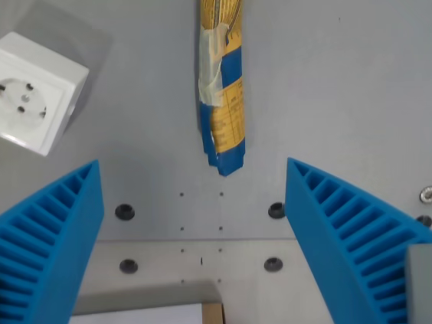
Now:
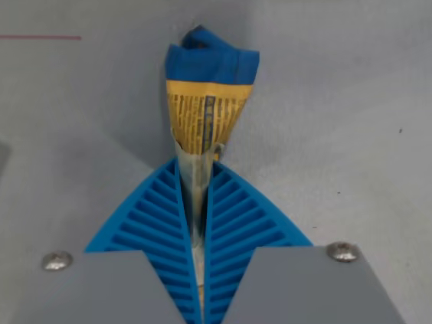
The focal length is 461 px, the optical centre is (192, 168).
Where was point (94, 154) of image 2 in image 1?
[151, 45]
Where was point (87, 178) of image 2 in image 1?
[147, 61]
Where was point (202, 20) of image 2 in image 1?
out of view
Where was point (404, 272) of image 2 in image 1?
[336, 118]
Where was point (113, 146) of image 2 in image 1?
[162, 40]
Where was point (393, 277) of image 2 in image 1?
[330, 122]
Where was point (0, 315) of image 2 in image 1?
[93, 153]
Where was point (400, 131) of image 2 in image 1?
[327, 25]
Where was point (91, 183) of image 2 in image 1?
[149, 64]
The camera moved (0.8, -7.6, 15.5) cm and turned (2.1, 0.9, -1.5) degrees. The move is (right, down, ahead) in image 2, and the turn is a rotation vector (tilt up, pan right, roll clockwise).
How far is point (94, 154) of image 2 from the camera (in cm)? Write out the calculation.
Same point in image 1: (151, 45)
Lens distortion: small
Without the rotation = (151, 45) rotated by (-2.1, -0.9, 1.5) degrees = (147, 62)
Disparity in y = 62 - 154 = -92 px
Pixels from centre = 62 - 168 = -106 px
Depth = (focal length · move down - pixels from centre · move ahead) / disparity = (461 · (-7.6) - (-106) · 15.5) / (-92) = (-3503.6 - (-1643)) / (-92) = -1860.6 / (-92) = 20.2 cm
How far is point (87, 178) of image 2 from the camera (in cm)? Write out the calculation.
Same point in image 1: (147, 61)
Lens distortion: small
Without the rotation = (147, 61) rotated by (-2.1, -0.9, 1.5) degrees = (143, 77)
Disparity in y = 77 - 178 = -101 px
Pixels from centre = 77 - 168 = -91 px
Depth = (focal length · move down - pixels from centre · move ahead) / disparity = (461 · (-7.6) - (-91) · 15.5) / (-101) = (-3503.6 - (-1410.5)) / (-101) = -2093.1 / (-101) = 20.7 cm
